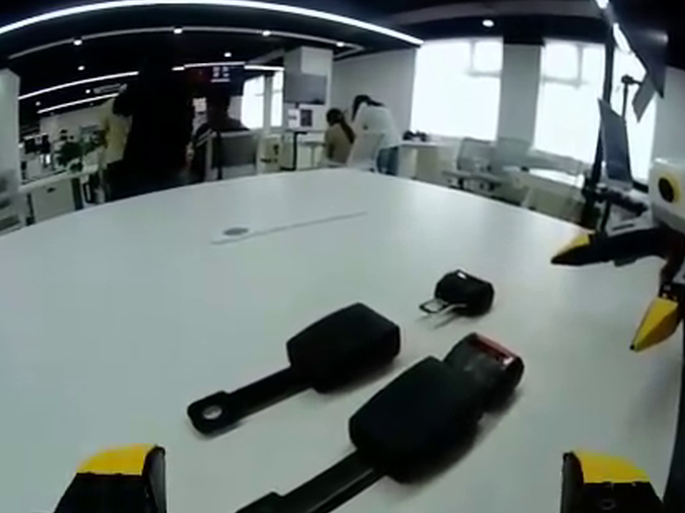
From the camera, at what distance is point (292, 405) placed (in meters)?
0.222

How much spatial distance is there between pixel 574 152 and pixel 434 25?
9.072 ft

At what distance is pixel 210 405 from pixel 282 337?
10.1cm

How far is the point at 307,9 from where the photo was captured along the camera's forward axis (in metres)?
4.018

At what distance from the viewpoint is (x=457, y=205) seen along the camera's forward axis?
2.571 feet

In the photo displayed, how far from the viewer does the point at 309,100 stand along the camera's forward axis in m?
4.764

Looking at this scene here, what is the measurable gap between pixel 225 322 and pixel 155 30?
563.4cm

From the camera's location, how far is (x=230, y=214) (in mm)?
669

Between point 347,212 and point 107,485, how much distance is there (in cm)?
64.1

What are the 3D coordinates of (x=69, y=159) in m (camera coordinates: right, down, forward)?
(-2.392, -0.905, 2.322)

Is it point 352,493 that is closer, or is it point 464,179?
point 352,493

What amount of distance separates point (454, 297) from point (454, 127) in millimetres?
5051

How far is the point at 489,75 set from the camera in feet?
13.581

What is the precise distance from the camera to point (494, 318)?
1.078 ft

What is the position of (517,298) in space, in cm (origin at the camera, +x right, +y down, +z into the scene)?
(20.0, 4.6, 36.6)

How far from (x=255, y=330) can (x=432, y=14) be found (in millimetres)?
5234

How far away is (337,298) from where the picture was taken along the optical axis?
36.2cm

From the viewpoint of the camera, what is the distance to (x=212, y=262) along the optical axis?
44.8cm

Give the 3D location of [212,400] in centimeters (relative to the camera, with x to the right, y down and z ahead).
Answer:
(-8.9, 9.5, 21.1)

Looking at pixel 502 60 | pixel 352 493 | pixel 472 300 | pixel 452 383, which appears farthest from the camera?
pixel 502 60

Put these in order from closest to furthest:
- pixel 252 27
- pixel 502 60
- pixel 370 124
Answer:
pixel 370 124, pixel 502 60, pixel 252 27

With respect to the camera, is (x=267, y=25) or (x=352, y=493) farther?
(x=267, y=25)

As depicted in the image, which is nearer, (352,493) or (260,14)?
(352,493)
